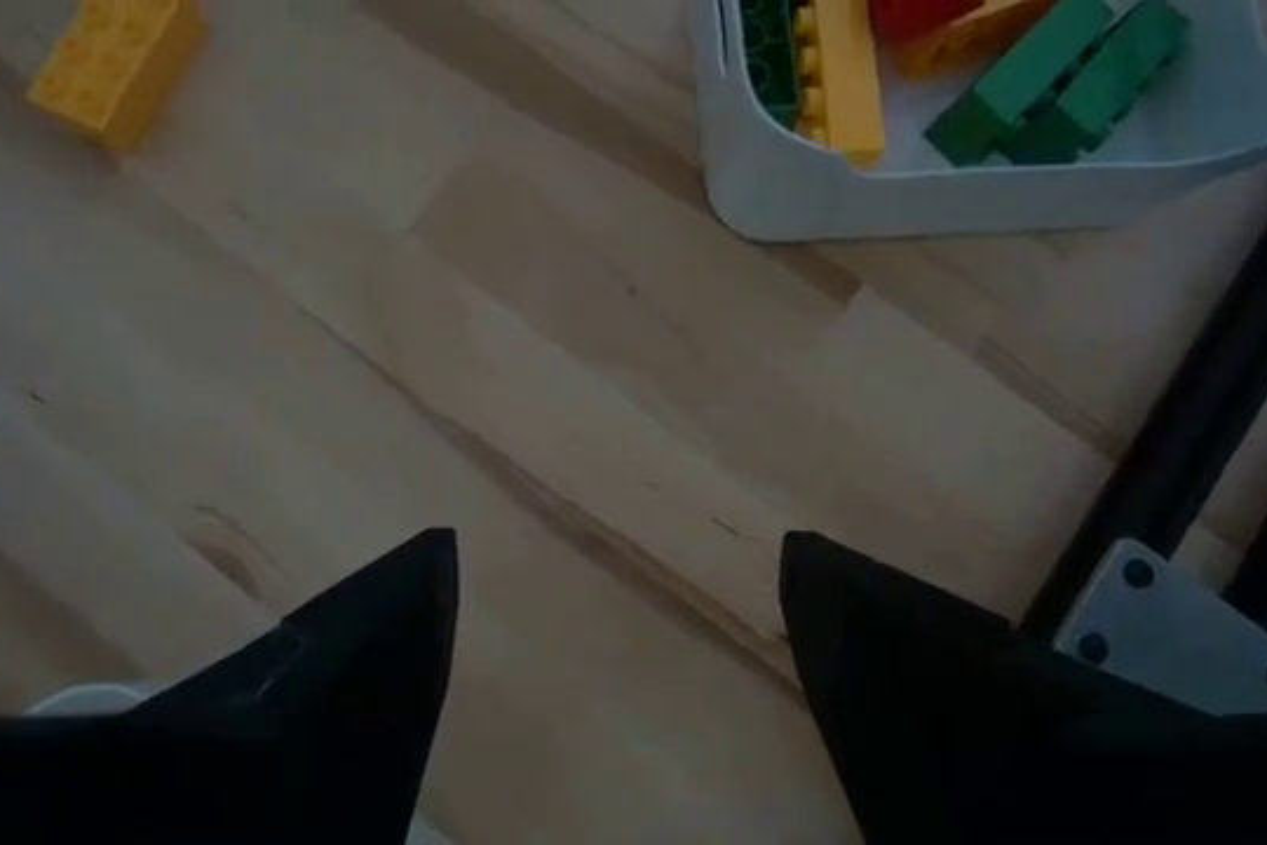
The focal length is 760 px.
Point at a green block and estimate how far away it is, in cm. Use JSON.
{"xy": [981, 118], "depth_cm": 27.3}
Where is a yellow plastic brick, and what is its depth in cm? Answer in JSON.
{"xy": [977, 38], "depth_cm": 28.6}
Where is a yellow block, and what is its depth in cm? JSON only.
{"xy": [127, 45], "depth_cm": 28.1}
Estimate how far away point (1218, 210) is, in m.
0.30
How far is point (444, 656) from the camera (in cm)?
10.1
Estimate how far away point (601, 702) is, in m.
0.26
